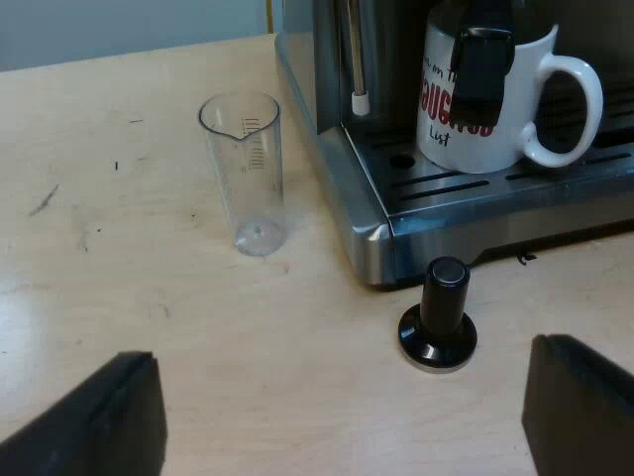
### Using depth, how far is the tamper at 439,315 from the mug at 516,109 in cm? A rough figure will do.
14 cm

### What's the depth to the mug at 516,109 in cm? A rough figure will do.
38 cm

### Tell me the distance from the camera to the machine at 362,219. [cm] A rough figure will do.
40 cm

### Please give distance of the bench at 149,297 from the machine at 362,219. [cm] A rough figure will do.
16 cm

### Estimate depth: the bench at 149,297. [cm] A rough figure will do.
42 cm

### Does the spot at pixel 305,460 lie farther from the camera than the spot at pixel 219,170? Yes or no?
no

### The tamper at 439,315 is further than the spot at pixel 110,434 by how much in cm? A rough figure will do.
26 cm

